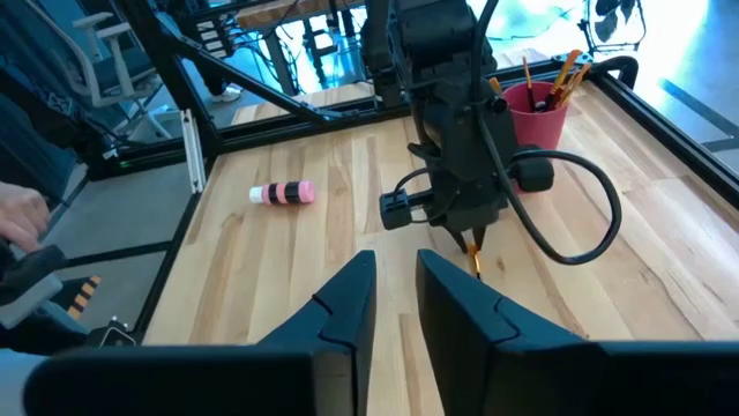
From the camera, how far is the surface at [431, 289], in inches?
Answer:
Around 3.6 in.
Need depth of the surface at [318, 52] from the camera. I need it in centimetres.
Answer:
I'd say 258.6 cm.
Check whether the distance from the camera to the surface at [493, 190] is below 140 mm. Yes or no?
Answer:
no
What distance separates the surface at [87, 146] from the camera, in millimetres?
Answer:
That's 728 mm.
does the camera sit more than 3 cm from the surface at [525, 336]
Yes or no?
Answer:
yes
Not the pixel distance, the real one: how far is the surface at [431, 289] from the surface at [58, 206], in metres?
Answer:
Around 2.985 m, point to point.
